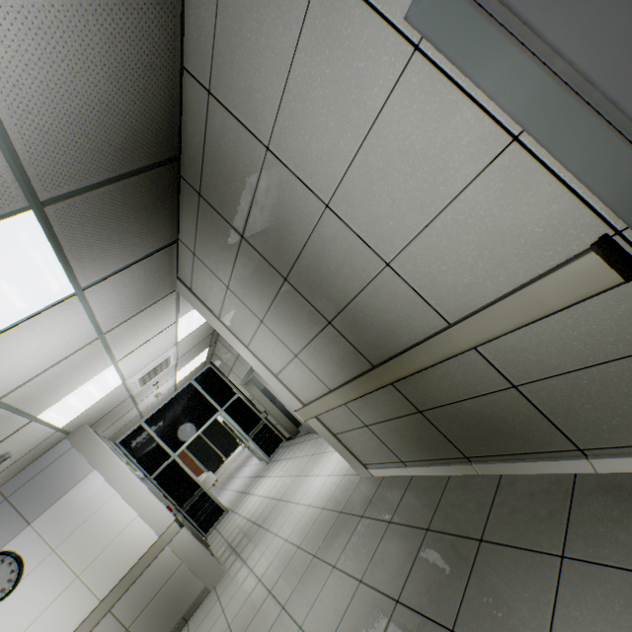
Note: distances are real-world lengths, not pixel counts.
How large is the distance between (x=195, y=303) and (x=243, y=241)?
170 centimetres

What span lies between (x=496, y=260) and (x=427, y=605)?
2.07 metres

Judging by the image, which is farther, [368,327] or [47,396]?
[47,396]

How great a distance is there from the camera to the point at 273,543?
14.5 ft

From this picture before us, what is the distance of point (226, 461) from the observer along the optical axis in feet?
64.5

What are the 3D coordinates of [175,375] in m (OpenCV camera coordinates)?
(-3.33, 1.41, 7.48)

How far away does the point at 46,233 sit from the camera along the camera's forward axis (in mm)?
2018

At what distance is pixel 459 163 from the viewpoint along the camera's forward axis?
1287 mm

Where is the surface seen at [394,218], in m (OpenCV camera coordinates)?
(0.40, -0.50, 1.61)

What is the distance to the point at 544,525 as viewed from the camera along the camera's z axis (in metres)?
1.74

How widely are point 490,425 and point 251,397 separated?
25.8ft

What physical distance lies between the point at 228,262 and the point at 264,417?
24.0ft

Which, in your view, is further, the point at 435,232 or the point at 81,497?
the point at 81,497

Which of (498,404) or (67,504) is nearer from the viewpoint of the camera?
(498,404)

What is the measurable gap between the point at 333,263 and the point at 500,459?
1782 mm

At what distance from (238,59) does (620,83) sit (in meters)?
1.60

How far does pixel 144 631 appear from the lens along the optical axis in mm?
4438

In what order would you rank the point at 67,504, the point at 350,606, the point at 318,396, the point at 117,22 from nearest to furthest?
the point at 117,22
the point at 350,606
the point at 318,396
the point at 67,504

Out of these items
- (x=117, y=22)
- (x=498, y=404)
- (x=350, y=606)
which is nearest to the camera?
(x=117, y=22)

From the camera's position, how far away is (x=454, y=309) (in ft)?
5.60

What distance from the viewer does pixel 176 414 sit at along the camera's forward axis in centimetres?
869

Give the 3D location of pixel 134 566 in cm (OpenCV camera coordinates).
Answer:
(-266, 368, 464)

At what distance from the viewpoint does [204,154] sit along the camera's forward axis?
2.21 m
